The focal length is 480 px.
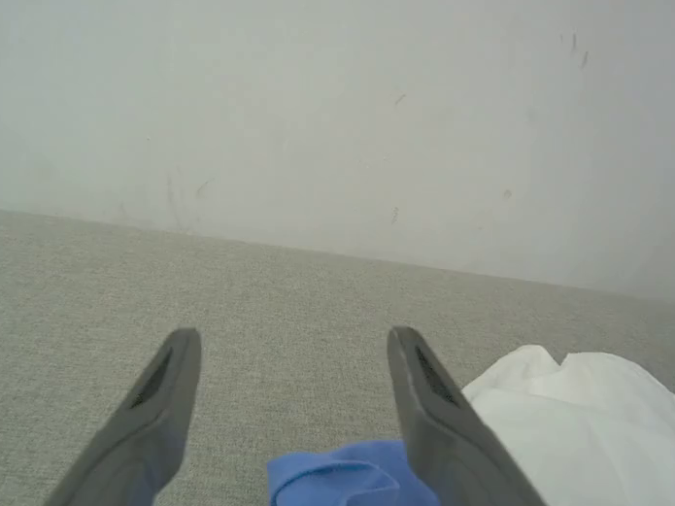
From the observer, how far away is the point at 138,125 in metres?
0.510

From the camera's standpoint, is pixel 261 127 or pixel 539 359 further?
pixel 261 127

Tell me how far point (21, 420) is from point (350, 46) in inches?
16.79

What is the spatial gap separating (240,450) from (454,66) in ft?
1.429

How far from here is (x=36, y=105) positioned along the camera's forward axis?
0.491m

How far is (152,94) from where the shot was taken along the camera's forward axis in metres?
0.494

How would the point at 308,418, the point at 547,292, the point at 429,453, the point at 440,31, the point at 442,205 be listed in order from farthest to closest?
the point at 442,205 > the point at 440,31 > the point at 547,292 > the point at 308,418 > the point at 429,453

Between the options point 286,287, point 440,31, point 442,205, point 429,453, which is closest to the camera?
point 429,453

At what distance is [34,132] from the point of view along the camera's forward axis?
505mm

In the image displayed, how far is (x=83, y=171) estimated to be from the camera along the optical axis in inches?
20.89

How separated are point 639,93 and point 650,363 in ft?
1.081

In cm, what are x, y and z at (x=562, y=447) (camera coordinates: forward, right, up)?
(22.4, 10.5, -9.1)

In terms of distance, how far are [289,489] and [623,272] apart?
0.624 metres

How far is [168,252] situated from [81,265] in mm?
65

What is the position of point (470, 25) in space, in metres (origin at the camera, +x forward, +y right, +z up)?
(0.482, 0.129, 0.223)

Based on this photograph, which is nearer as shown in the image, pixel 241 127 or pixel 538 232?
pixel 241 127

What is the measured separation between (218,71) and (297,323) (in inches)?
12.29

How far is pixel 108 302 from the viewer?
0.290 meters

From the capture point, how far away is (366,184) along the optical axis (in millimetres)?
559

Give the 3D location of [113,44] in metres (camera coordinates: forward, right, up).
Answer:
(0.468, -0.224, 0.208)

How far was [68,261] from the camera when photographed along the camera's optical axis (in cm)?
33.0

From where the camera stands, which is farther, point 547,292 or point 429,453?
point 547,292

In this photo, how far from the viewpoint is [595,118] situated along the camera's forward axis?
536mm
